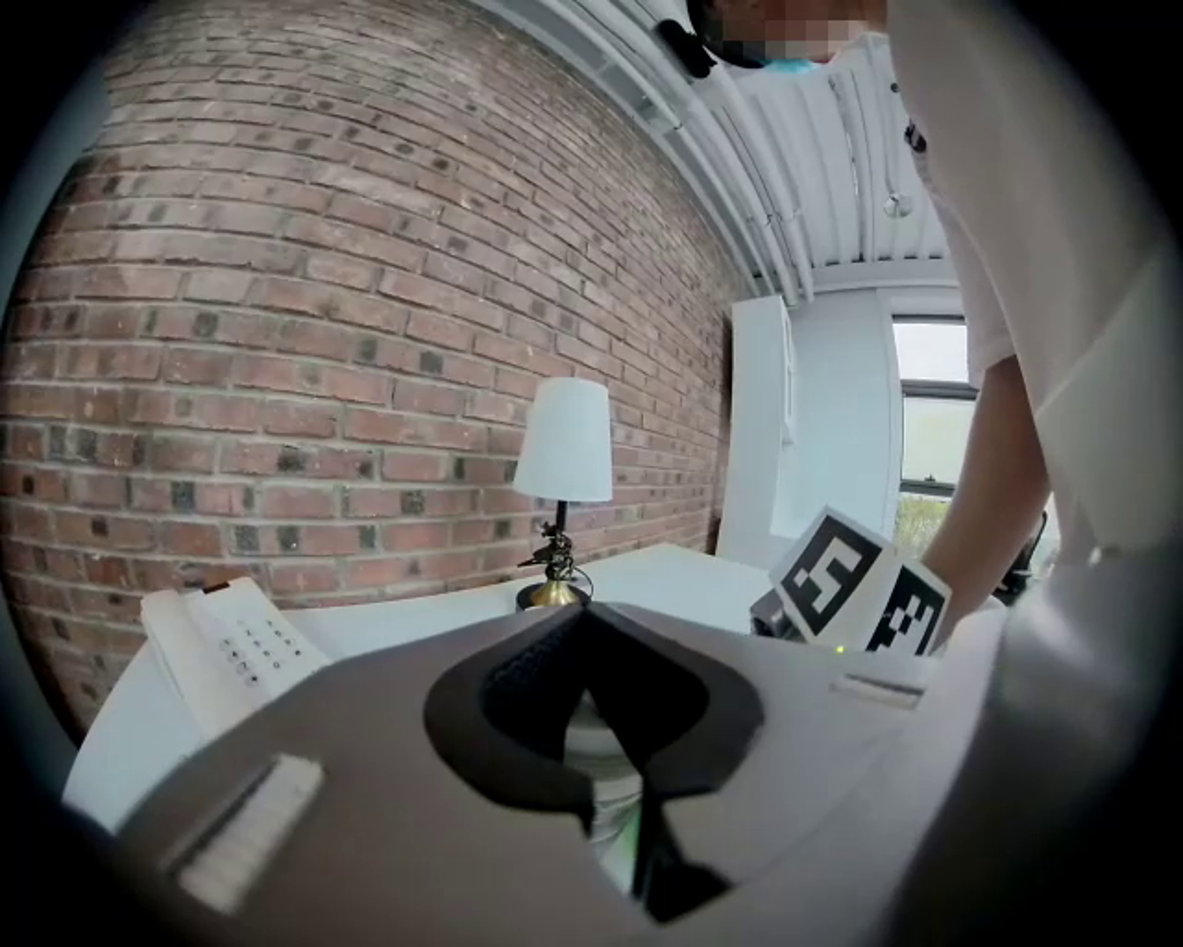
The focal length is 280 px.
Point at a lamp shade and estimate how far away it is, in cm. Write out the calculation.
Position in the image: (564, 461)
Opposite edges: (562, 378), (562, 500)
Apparent size = 500 - 378 = 122 px
Physical size: about 17.6 cm
Distance = focal length * physical size / apparent size = 280 * 17.6 / 122 = 40.4 cm
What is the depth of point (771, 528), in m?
1.19
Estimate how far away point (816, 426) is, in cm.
199.0
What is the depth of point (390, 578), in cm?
39.8
